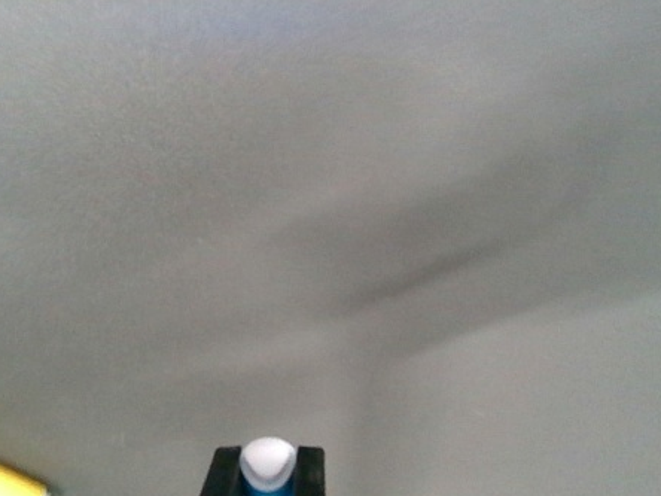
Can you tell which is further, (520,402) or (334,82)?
(520,402)

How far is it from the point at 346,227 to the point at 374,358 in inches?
2.35

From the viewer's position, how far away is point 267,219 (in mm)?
177

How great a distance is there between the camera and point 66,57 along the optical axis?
0.145 m

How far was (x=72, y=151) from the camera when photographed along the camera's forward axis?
0.523 feet

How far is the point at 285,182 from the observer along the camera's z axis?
0.560 ft

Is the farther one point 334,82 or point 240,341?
point 240,341

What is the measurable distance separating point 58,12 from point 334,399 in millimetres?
162

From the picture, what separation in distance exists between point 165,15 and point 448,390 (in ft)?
0.551

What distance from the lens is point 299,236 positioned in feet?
0.596

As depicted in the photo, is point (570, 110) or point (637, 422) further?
point (637, 422)

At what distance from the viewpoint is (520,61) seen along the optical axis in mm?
157

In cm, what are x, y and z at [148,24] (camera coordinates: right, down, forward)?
(-4.5, -5.5, 14.3)

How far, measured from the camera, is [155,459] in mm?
241

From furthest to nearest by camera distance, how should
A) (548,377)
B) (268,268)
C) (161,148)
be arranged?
(548,377)
(268,268)
(161,148)

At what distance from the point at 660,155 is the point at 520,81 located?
52 mm

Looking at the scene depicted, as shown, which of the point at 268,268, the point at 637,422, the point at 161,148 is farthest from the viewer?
the point at 637,422

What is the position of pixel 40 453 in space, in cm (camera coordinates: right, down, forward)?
(-12.5, 8.8, 23.4)

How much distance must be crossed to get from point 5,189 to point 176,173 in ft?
0.167

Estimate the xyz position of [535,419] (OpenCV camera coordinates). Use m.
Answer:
(0.086, 0.072, 0.243)

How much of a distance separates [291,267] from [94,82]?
80 mm

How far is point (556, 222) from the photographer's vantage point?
0.613 feet

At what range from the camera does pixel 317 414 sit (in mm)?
231
